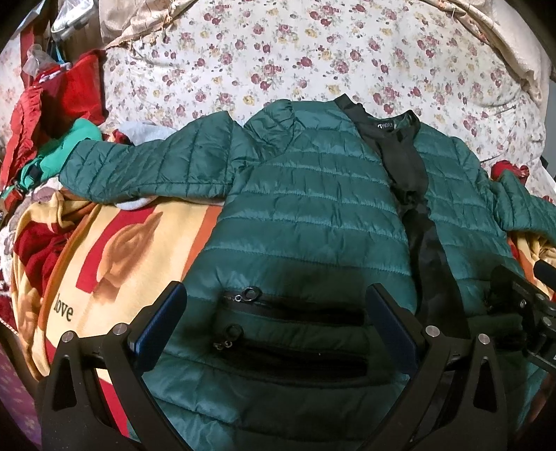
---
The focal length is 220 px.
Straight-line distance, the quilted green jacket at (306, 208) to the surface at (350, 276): 9.0 cm.
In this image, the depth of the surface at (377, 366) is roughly 11.4 cm.
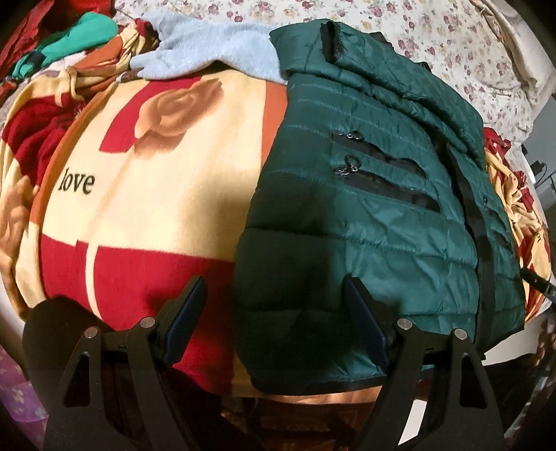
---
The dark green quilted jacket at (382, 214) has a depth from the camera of 13.7 cm.
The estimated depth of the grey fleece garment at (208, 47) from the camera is 25.8 cm.
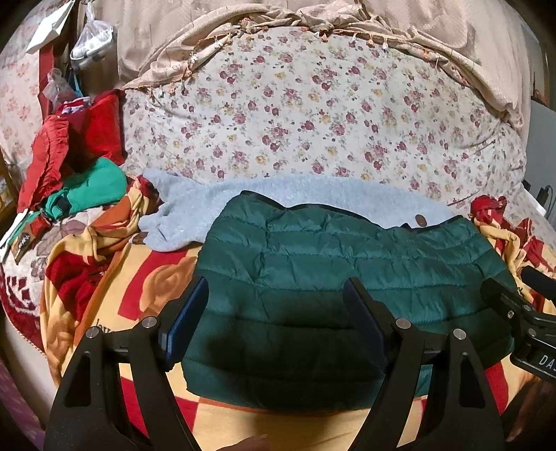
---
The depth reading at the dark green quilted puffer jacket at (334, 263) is 20.8 cm.
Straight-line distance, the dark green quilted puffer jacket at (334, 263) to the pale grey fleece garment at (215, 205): 30.1 cm.
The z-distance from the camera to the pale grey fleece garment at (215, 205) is 43.2 cm.
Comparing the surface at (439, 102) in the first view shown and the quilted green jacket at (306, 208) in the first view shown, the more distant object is the surface at (439, 102) in the first view shown.
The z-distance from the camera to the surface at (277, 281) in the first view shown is 17.0 cm.
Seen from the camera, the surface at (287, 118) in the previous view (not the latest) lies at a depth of 16.5 cm.
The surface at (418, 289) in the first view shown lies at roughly 16.3 cm from the camera.
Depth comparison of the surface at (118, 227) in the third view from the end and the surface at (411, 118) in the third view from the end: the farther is the surface at (411, 118) in the third view from the end.
